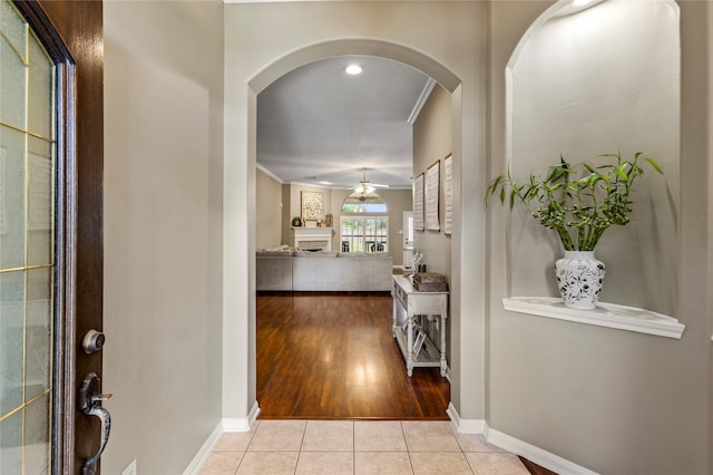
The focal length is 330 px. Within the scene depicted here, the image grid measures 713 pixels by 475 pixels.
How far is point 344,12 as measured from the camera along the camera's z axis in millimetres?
2168

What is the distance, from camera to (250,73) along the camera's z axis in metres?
2.19

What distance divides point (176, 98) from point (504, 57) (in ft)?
6.18

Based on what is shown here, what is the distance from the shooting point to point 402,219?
11430 mm

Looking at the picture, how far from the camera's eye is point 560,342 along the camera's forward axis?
1.81 meters

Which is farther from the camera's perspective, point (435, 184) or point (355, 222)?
point (355, 222)

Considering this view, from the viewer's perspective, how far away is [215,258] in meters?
2.06

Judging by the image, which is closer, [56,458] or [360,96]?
[56,458]

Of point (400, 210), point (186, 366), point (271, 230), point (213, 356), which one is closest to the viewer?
point (186, 366)

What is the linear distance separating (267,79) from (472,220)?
1.73 metres

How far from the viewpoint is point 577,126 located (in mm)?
1990

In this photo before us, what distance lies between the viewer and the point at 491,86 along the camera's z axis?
207cm

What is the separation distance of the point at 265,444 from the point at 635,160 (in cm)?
256

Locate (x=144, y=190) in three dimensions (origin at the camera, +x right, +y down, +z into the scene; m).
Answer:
(-0.88, -0.20, 1.36)

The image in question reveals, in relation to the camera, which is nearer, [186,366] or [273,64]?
[186,366]

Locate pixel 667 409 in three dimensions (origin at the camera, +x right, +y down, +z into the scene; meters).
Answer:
(1.40, 0.77, 1.47)

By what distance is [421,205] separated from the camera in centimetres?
414

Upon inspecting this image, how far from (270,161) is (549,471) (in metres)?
7.01

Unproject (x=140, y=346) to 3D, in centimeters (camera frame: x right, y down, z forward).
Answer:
(-88, 44, 134)

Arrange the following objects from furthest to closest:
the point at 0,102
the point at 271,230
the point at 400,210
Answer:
the point at 400,210, the point at 271,230, the point at 0,102

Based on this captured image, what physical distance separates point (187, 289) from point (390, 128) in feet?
13.3

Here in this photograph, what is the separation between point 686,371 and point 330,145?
5467mm

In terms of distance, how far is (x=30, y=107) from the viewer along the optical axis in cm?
71
